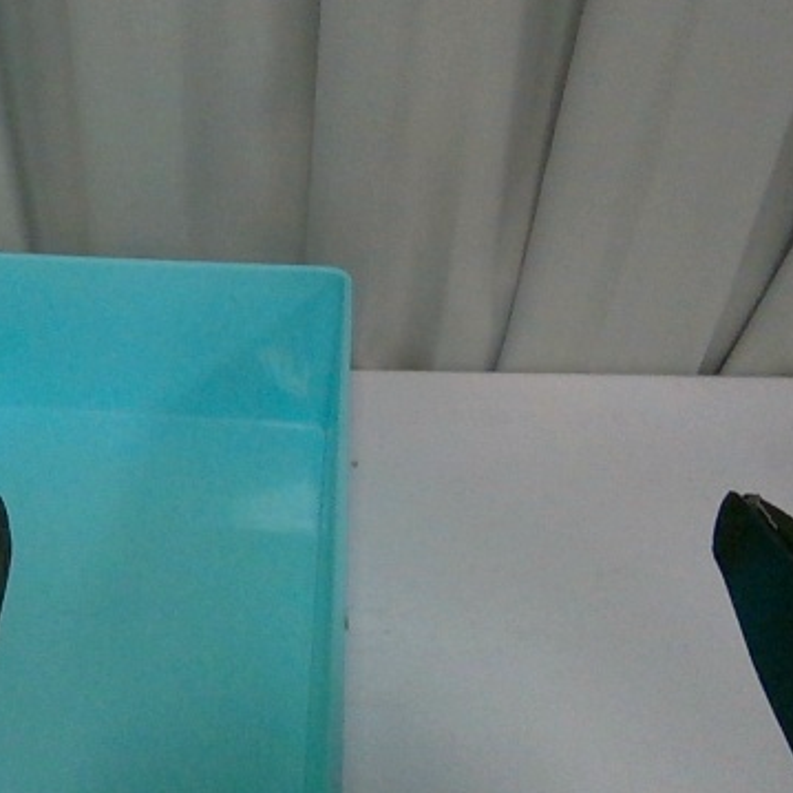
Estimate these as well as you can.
Would the hand remain short of the turquoise bin at (151, 411) following a 54 cm forward move along its axis? Write 1 for yes and 0 for no.
0
The turquoise bin at (151, 411) sideways from the fingers: how far in centimeters?
7.9 cm to the left, approximately.
